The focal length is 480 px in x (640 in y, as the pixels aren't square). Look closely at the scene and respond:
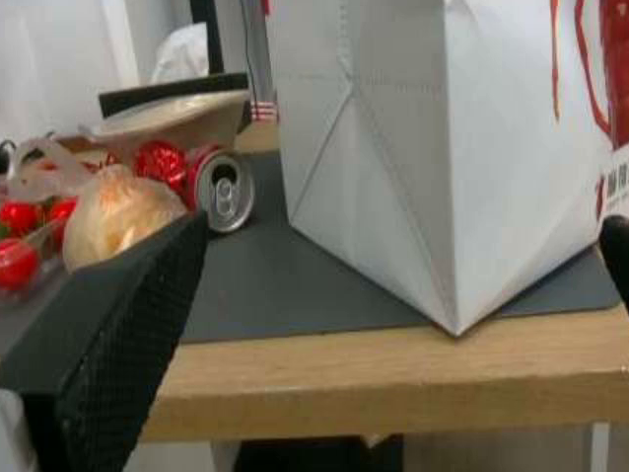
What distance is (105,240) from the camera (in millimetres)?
343

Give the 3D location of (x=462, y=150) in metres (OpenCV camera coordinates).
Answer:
(0.065, -0.028, 0.201)

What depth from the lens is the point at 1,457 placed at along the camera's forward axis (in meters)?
0.07

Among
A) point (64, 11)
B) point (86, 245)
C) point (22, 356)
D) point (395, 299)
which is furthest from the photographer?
point (64, 11)

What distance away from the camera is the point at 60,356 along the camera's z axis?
7.8 centimetres

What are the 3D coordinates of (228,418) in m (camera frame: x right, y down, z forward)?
(-0.038, 0.062, 0.226)

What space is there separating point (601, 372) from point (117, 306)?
17.6 cm

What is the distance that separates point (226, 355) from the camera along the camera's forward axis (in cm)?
24.9

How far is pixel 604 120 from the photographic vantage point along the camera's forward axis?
0.789ft

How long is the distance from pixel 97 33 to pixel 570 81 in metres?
0.81

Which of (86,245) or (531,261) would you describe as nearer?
(531,261)

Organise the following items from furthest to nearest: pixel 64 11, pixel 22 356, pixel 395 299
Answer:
pixel 64 11 → pixel 395 299 → pixel 22 356

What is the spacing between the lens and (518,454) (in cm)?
115.5

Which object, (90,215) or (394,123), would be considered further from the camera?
(90,215)

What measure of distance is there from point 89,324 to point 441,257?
165 mm

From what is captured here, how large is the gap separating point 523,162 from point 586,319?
0.06 metres

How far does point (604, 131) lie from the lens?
0.795 feet

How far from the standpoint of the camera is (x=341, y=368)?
0.22 metres

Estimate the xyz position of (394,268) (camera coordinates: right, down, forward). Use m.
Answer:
(0.044, 0.013, 0.255)

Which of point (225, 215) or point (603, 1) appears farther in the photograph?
point (225, 215)

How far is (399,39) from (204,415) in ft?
0.52

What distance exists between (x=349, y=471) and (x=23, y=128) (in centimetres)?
86.3

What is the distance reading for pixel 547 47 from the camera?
0.21 metres
